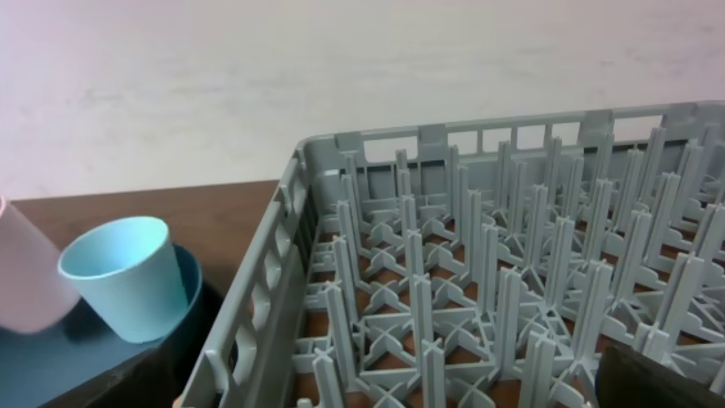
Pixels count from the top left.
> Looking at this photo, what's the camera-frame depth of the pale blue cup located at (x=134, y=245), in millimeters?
344 mm
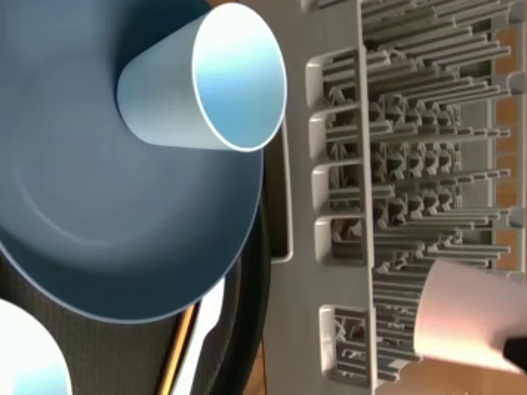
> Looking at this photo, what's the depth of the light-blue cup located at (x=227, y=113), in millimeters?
297 mm
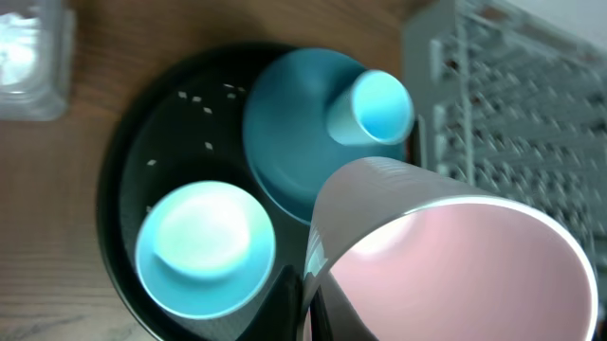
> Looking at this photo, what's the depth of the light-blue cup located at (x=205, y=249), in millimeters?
313 mm
